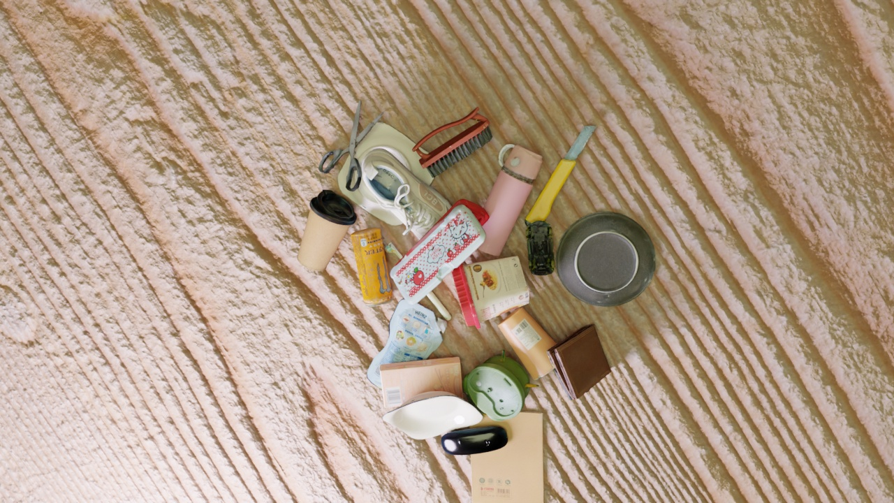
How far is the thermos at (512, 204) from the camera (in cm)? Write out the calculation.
Edges: (524, 147), (491, 255)
Real span parallel to the image plane ≈ 20.6 cm
Span in pixels = √((524 - 491)² + (255 - 147)²) = 113 px
Focal length ≈ 640 px
Distance from the camera = focal length × real span / span in pixels = 640 × 20.6 / 113 = 116.7 cm
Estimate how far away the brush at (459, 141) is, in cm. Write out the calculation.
Edges: (419, 163), (487, 119)
Real span parallel to the image plane ≈ 14.5 cm
Span in pixels = √((487 - 419)² + (163 - 119)²) = 81 px
Distance from the camera = focal length × real span / span in pixels = 640 × 14.5 / 81 = 114.6 cm
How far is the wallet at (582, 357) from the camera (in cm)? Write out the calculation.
Edges: (568, 336), (593, 386)
Real span parallel to the image plane ≈ 10.2 cm
Span in pixels = √((593 - 568)² + (386 - 336)²) = 56 px
Distance from the camera = focal length × real span / span in pixels = 640 × 10.2 / 56 = 116.6 cm
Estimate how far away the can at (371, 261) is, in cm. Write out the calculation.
Edges: (365, 229), (379, 304)
Real span parallel to the image plane ≈ 14.8 cm
Span in pixels = √((379 - 365)² + (304 - 229)²) = 76 px
Distance from the camera = focal length × real span / span in pixels = 640 × 14.8 / 76 = 124.6 cm
